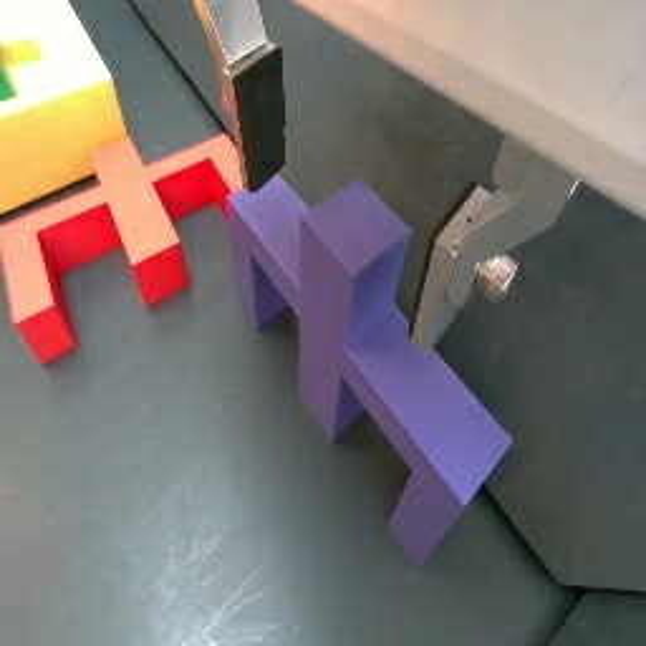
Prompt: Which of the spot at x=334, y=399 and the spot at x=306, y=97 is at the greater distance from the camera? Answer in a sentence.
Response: The spot at x=306, y=97, it's more distant.

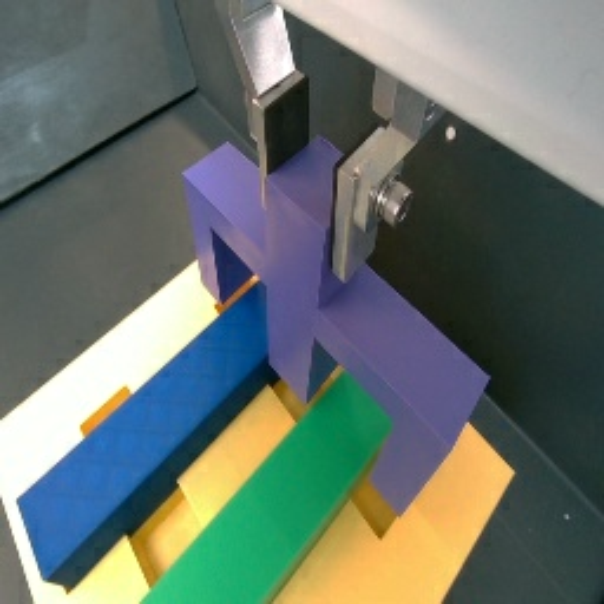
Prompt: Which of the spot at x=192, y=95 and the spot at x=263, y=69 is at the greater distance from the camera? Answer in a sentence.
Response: The spot at x=192, y=95, it's more distant.

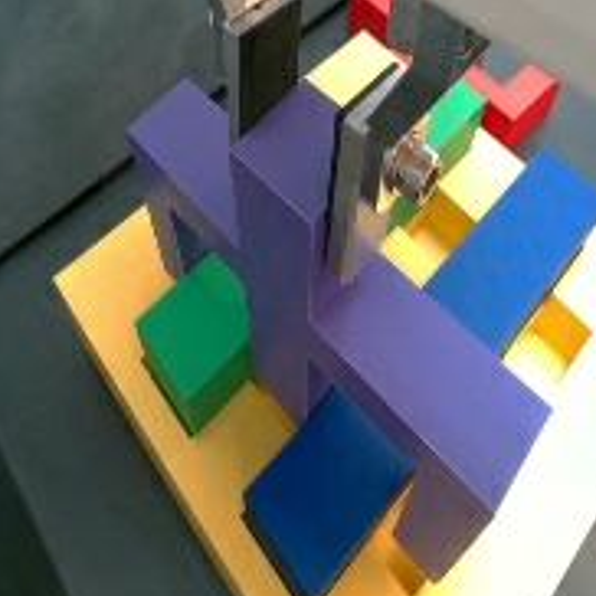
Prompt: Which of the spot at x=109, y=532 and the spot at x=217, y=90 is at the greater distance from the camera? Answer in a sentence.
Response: The spot at x=217, y=90, it's more distant.

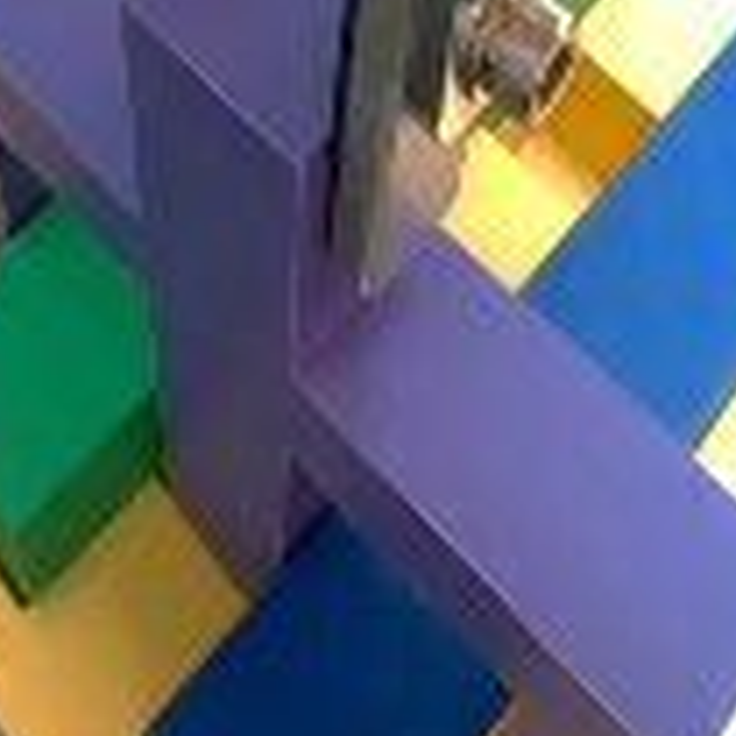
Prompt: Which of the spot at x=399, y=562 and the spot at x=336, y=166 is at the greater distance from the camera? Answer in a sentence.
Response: The spot at x=399, y=562, it's more distant.

